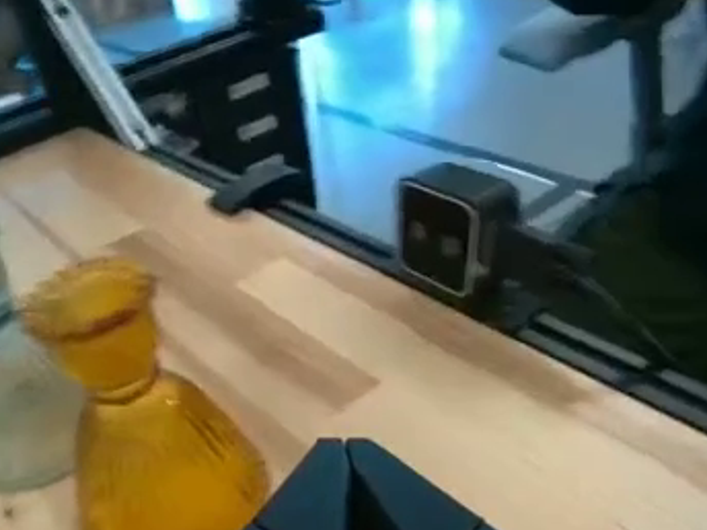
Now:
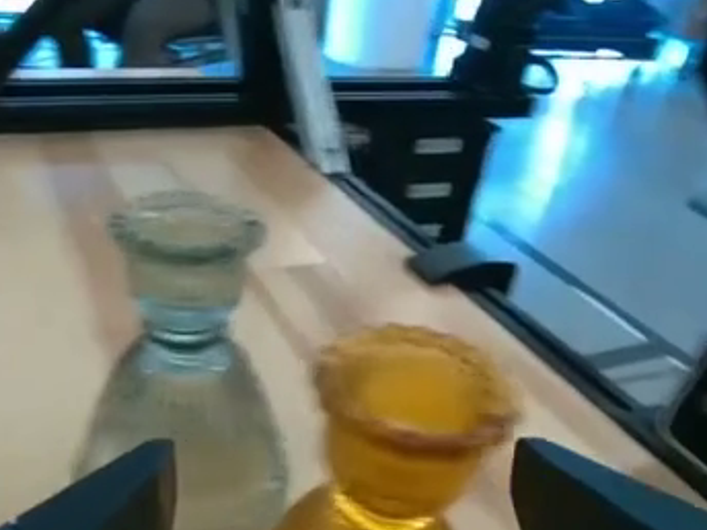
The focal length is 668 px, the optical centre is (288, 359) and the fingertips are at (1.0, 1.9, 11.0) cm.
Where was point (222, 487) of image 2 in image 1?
[62, 426]
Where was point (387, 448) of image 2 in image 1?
[86, 341]
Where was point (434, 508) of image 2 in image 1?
[148, 365]
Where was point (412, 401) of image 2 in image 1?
[98, 307]
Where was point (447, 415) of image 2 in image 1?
[119, 307]
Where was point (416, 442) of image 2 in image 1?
[96, 325]
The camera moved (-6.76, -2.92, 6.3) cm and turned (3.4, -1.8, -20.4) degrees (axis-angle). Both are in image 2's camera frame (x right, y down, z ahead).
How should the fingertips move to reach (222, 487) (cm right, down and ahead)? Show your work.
Same point in image 1: (62, 426)
Lens distortion: small
Without the rotation = (62, 426) rotated by (-3.4, 1.8, 20.4) degrees = (68, 385)
Shift in x = 68 - 222 = -154 px
Pixels from centre = 68 - 288 = -220 px
Depth = (focal length * move right - pixels from centre * move ahead) / shift = (668 * (-6.76) - (-220) * 6.3) / (-154) = (-4515.68 - (-1386)) / (-154) = -3129.68 / (-154) = 20.3 cm
Right of the camera = (x - centre x) * depth / focal length = (222 - 288) * 20.3 / 668 = -2.0 cm
Down from the camera = (y - centre y) * depth / focal length = (487 - 359) * 20.3 / 668 = 3.9 cm
From the fingertips = (right, down, depth) - fingertips = (-2.0, 3.9, 20.3) - (1.0, 1.9, 11.0) = (-3.0, 2.0, 9.3) cm
If I closed now, would that point be between the fingertips? no
